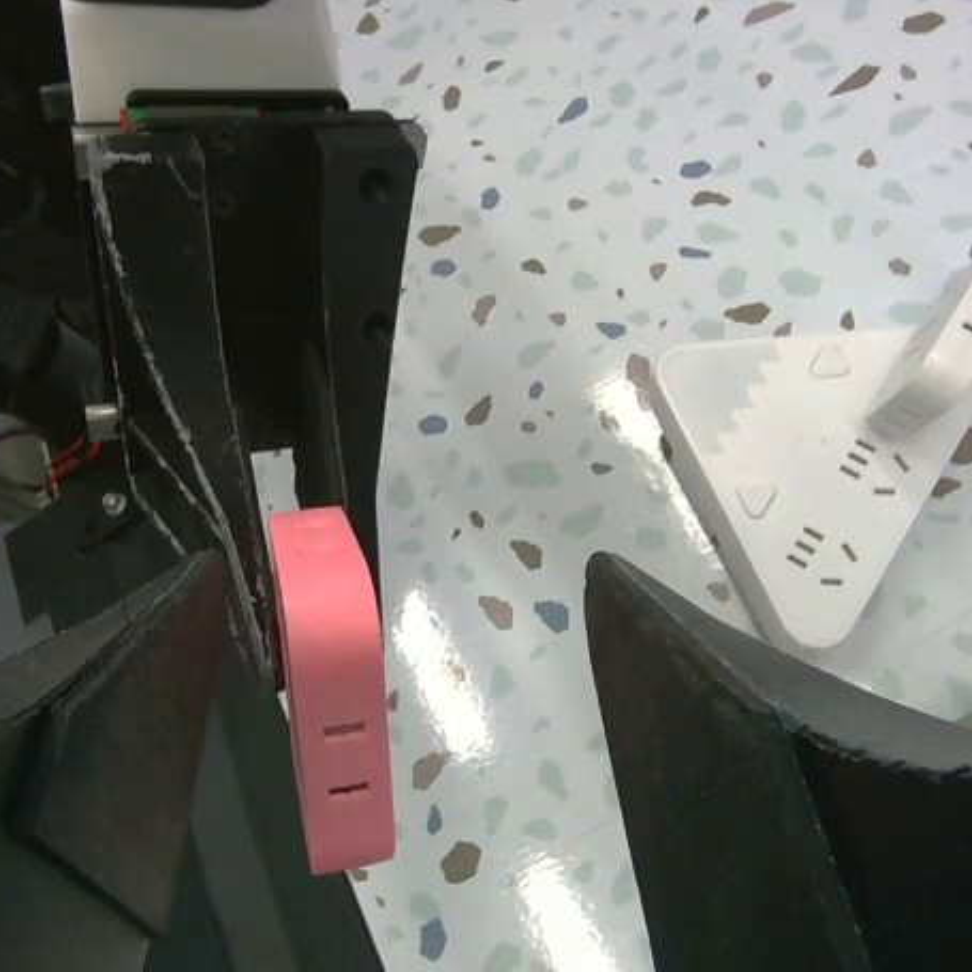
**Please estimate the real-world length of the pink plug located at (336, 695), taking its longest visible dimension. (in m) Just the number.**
0.069

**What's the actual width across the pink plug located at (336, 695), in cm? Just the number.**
1.7

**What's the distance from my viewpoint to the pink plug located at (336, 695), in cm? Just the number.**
14.4

